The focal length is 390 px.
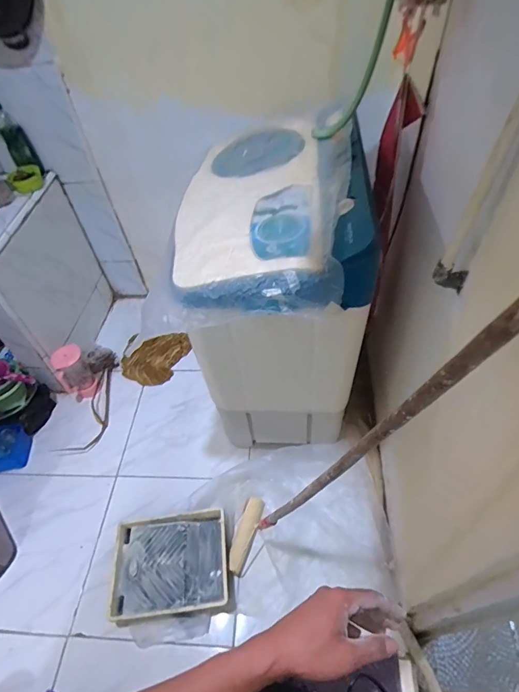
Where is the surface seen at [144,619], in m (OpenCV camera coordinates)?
(-0.341, 0.811, 1.116)

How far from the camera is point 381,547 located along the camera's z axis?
3.947ft

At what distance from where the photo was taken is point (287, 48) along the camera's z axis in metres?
1.38

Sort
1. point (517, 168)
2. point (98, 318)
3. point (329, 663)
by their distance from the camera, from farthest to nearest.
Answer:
point (98, 318) → point (517, 168) → point (329, 663)

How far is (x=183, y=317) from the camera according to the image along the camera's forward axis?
85.6 cm

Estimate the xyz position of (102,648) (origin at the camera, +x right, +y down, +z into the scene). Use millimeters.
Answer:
(-461, 890, 1107)

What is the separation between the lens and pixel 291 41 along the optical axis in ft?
4.47

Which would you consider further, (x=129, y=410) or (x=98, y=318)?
(x=98, y=318)

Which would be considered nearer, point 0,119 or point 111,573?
point 111,573

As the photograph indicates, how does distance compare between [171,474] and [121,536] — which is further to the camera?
[171,474]

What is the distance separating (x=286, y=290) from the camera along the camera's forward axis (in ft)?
2.62

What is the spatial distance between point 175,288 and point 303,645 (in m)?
0.71

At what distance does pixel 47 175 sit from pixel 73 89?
13.82 inches

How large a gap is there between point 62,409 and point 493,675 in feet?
5.96

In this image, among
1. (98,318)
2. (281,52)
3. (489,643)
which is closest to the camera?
(489,643)

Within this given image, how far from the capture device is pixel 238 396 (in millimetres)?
1198

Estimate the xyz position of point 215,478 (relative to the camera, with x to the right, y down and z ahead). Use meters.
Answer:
(-0.158, 0.481, 1.392)

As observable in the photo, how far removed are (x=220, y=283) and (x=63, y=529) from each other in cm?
112.2

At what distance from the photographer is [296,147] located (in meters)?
1.17

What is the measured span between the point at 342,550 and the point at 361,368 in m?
0.64

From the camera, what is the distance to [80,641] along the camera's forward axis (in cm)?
111.4

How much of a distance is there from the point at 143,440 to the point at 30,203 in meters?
1.01

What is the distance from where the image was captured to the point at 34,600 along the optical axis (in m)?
1.21
